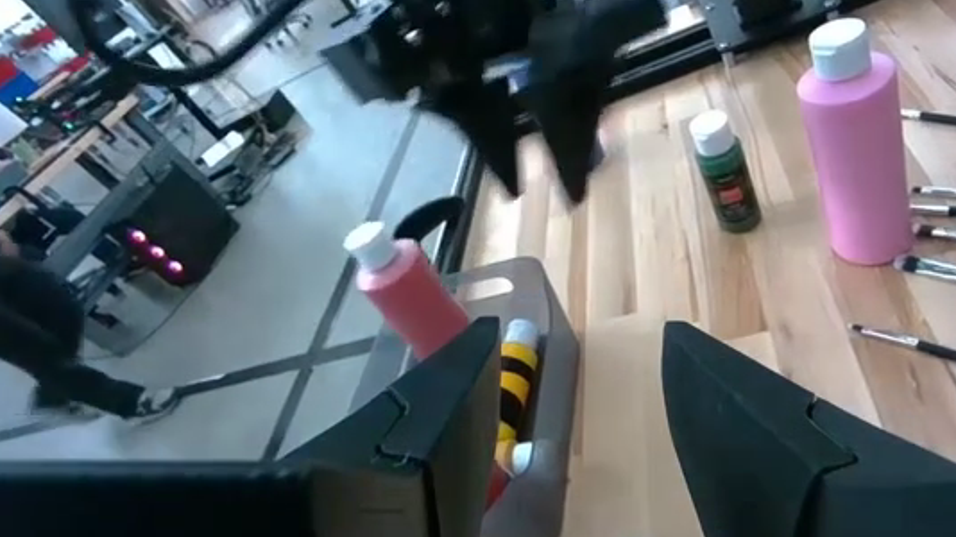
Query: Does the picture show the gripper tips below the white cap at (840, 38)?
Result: Yes.
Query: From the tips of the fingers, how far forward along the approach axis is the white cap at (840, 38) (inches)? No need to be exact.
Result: 9 in in the pointing direction.
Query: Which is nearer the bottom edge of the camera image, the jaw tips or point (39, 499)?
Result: Point (39, 499) is closer to the bottom edge than the jaw tips.
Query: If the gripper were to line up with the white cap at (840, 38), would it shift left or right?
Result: Confirmed: right.
